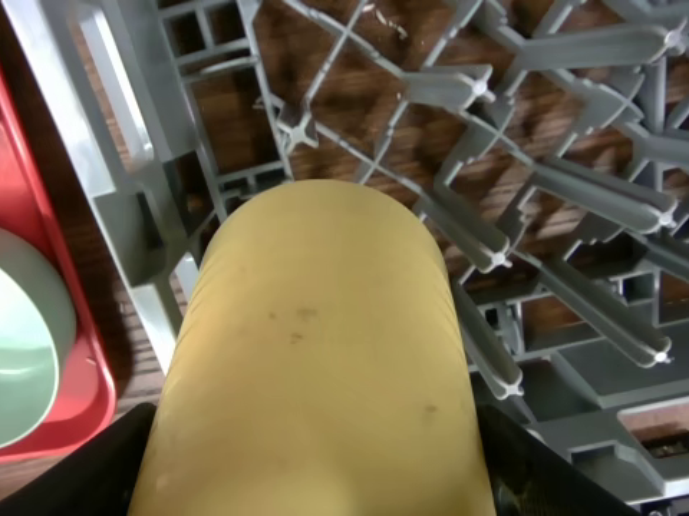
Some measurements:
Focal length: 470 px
the point at x=305, y=191 to the point at x=217, y=473 straight line (meters) = 0.069
the point at x=596, y=62/the point at x=305, y=191 closer to camera = point at x=305, y=191
the point at x=307, y=307 depth (meters) = 0.084
the point at x=686, y=55 distance from viewpoint (meters) = 0.209
